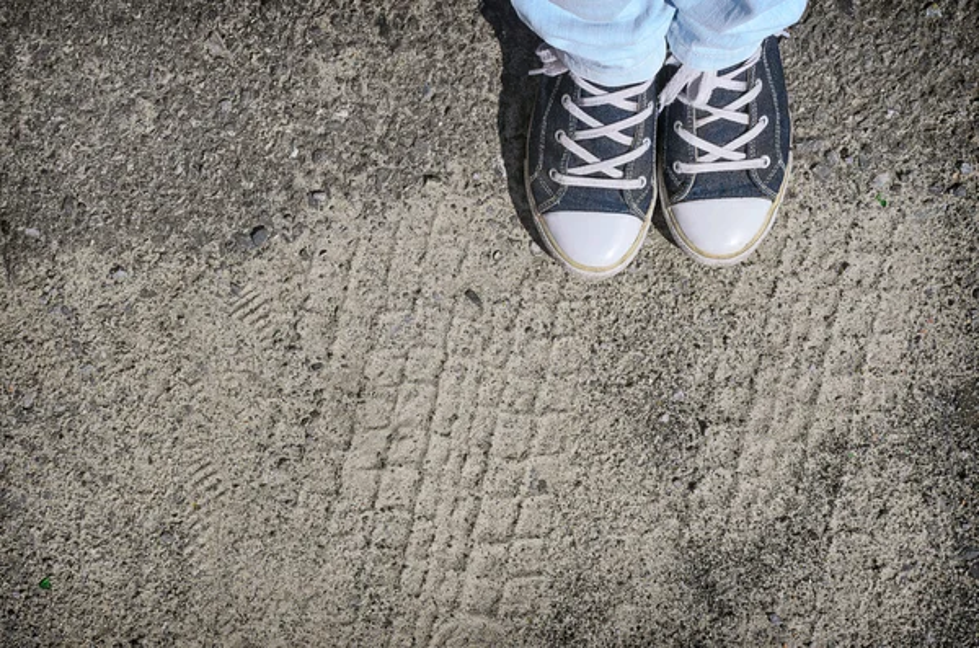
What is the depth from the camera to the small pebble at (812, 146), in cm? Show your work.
Opposite edges: (793, 146), (827, 146)
Physical span across the view ≈ 2.6 cm
Span in the image = 827 - 793 = 34 px
Focal length ≈ 1390 px
Depth = focal length · physical span / span in the image = 1390 · 2.6 / 34 = 106.3 cm
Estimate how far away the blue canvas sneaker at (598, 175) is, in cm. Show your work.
Opposite edges: (541, 46), (613, 275)
Physical span across the view ≈ 17.3 cm
Span in the image = √((613 - 541)² + (275 - 46)²) = 240 px
Depth = focal length · physical span / span in the image = 1390 · 17.3 / 240 = 100.2 cm
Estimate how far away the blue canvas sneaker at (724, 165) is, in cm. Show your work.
Opposite edges: (725, 68), (724, 265)
Physical span across the view ≈ 14.2 cm
Span in the image = √((725 - 724)² + (265 - 68)²) = 197 px
Depth = focal length · physical span / span in the image = 1390 · 14.2 / 197 = 100.2 cm
